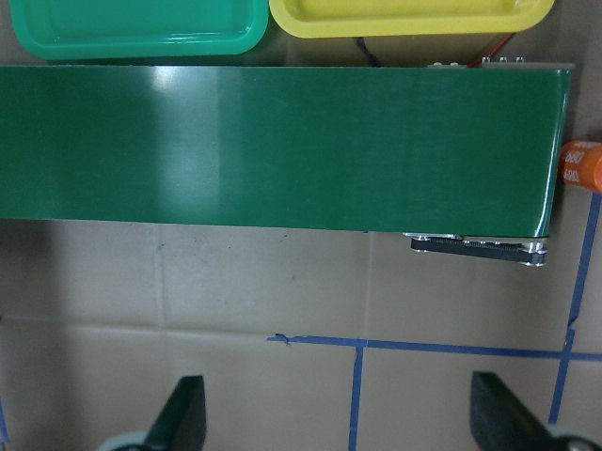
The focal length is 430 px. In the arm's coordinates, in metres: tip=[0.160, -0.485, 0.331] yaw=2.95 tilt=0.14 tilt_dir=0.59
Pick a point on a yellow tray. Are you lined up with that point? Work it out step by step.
Yellow tray: at (302, 18)
Spot straight below the gripper: (343, 221)
Offset right in the picture ~ -0.039 m
Offset up in the picture ~ 0.207 m
Picture right, in the arm's axes = (cos(yaw), sin(yaw)) = (cos(2.95), sin(2.95)) = (-0.982, 0.190)
Picture up, in the arm's axes = (-sin(yaw), cos(yaw)) = (-0.190, -0.982)
Move = offset right * picture right + offset up * picture up = -0.039 * (-0.982, 0.190) + 0.207 * (-0.190, -0.982) = (-0.001, -0.211) m
Target = tip + move = (0.160, -0.485) + (-0.001, -0.211) = (0.159, -0.696) m
Length of the move = sqrt((-0.001)**2 + (-0.211)**2) = 0.211 m
Lined up (within 0.02 m)? 0.211 >= 0.02, so no
